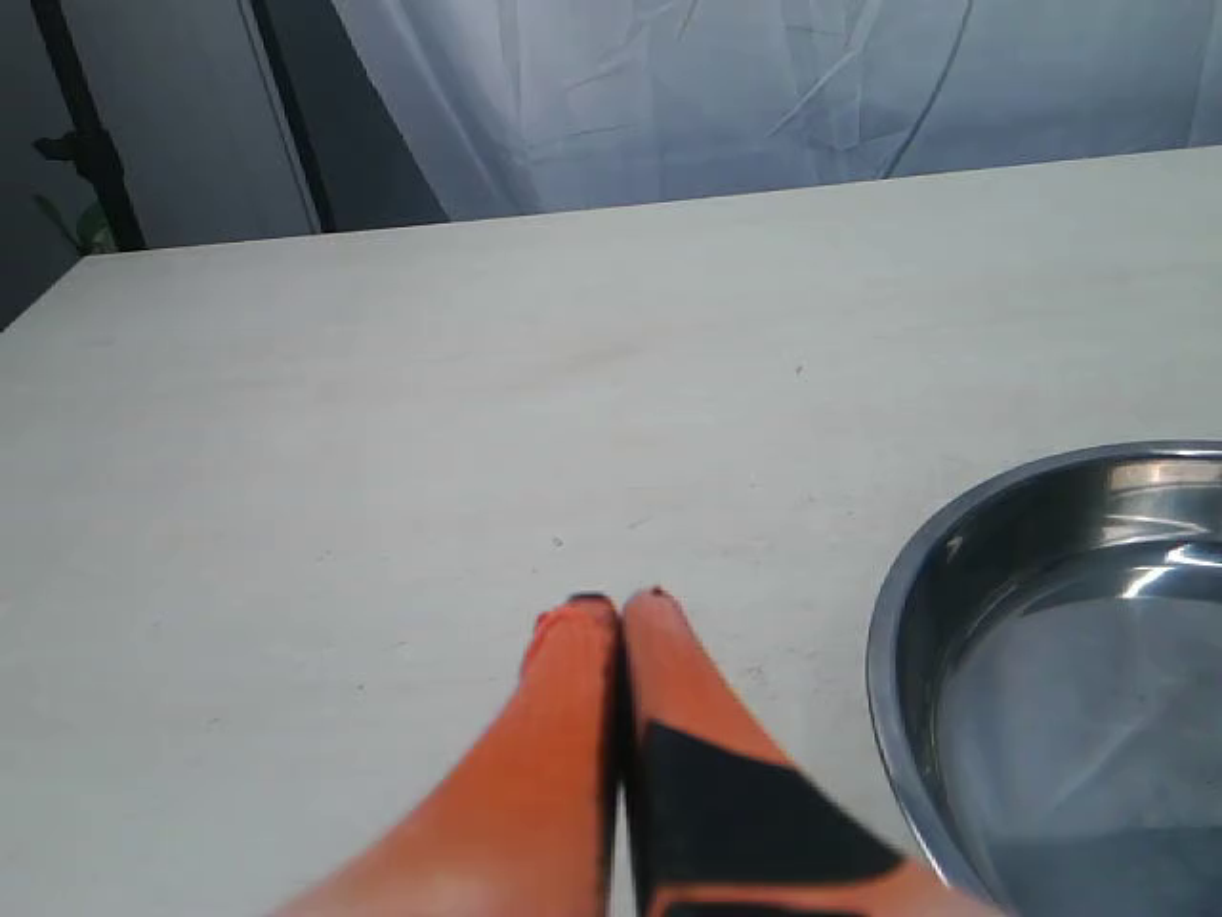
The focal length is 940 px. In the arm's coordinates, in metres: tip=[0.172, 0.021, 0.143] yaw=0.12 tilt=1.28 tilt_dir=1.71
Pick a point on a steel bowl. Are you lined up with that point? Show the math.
Steel bowl: pixel (1072, 669)
Spot straight below the gripper: below the image
Offset right in the image ≈ 0.147 m
Offset up in the image ≈ 0.130 m
Image right, in the arm's axes = (cos(yaw), sin(yaw)) = (cos(0.12), sin(0.12)) = (0.993, 0.120)
Image up, in the arm's axes = (-sin(yaw), cos(yaw)) = (-0.120, 0.993)
Move = offset right × image right + offset up × image up = 0.147 × (0.993, 0.120) + 0.130 × (-0.120, 0.993) = (0.130, 0.147) m
Target = tip + move = (0.172, 0.021) + (0.130, 0.147) = (0.302, 0.168) m
Length of the move = √(0.130² + 0.147²) = 0.196 m
Lined up (within 0.02 m)? 0.196 ≥ 0.02, so no
